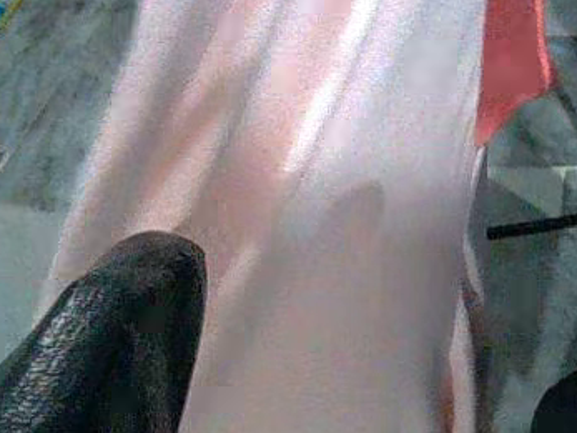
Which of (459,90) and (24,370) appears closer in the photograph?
(24,370)

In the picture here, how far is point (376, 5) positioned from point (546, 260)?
2.722 feet

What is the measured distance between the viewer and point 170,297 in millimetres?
84

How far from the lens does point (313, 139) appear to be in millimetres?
165

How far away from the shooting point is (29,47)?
1.207 metres

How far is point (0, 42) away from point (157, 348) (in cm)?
127.7

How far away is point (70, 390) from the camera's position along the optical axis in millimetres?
63

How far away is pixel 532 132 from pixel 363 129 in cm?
95.6

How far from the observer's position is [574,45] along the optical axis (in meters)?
1.163

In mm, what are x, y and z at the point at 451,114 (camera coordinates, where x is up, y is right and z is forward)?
(38, 60, 245)

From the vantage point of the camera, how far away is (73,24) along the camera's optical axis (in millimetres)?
1231

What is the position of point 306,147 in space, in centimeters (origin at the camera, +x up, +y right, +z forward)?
(1.7, 0.5, 16.5)

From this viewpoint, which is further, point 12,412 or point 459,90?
point 459,90

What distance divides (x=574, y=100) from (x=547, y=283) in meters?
0.367

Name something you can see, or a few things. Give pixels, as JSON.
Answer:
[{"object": "pink shirt", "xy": [316, 192]}]

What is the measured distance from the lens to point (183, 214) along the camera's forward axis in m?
0.141

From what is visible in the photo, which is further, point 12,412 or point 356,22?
point 356,22

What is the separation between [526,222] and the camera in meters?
0.960
